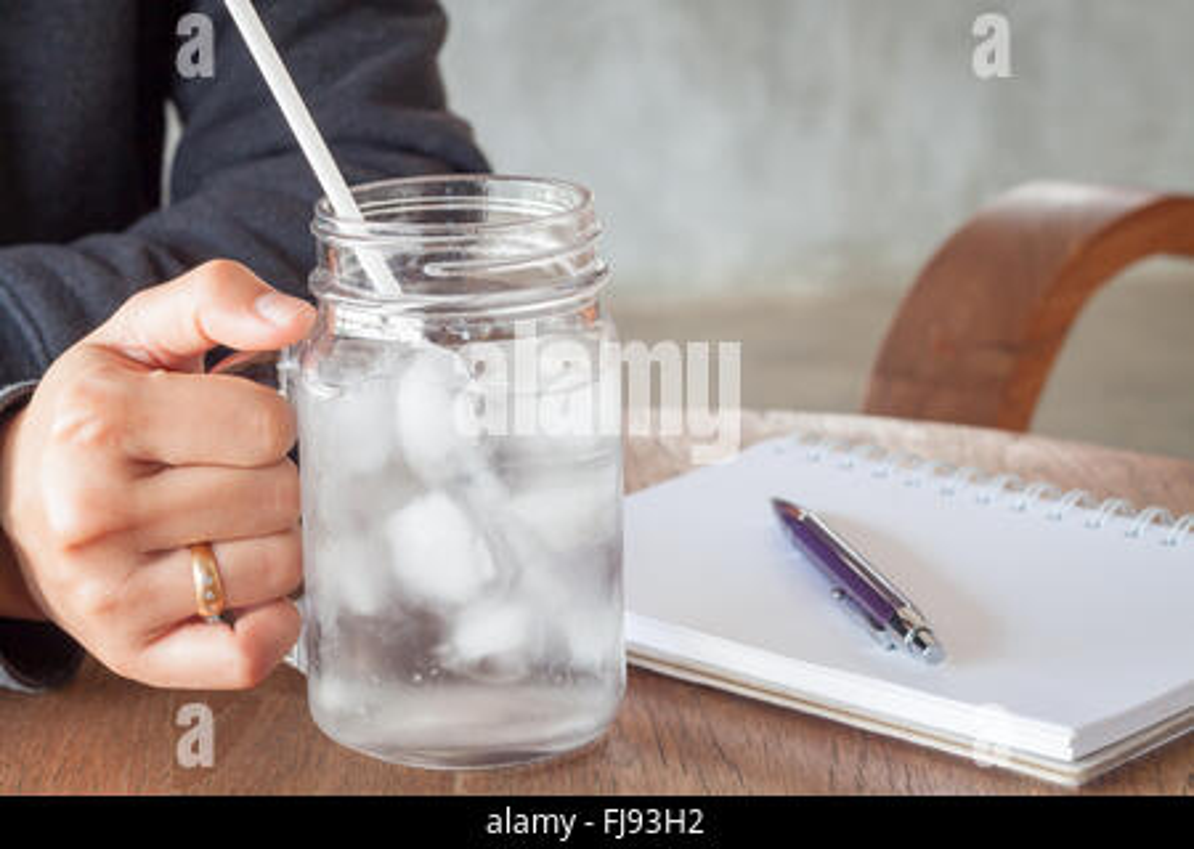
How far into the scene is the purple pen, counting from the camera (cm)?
65.9 centimeters
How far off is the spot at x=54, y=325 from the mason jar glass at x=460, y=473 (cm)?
21.1 centimeters
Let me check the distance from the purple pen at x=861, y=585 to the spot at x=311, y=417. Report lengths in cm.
15.4 centimeters
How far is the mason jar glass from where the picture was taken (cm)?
58.4 centimeters
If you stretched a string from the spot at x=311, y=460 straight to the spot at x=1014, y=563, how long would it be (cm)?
20.7 centimeters
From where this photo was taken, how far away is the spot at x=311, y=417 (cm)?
60.8 centimeters
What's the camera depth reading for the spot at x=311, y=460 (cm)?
61.1 centimeters
